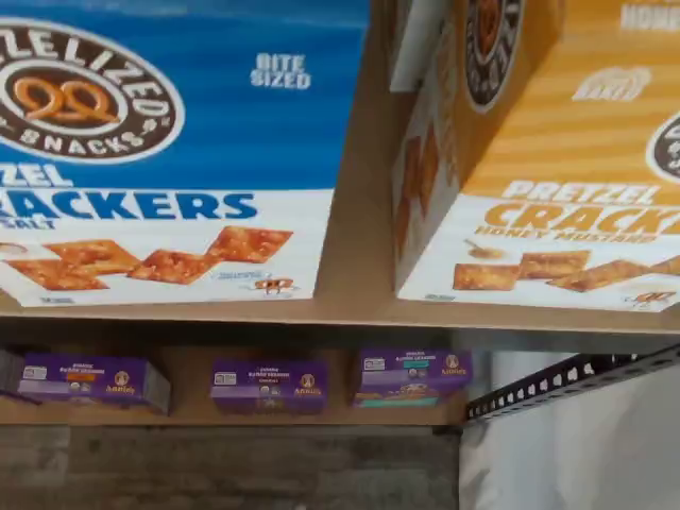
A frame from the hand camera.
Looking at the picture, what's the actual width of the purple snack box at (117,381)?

2.3in

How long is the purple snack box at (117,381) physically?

7.6in

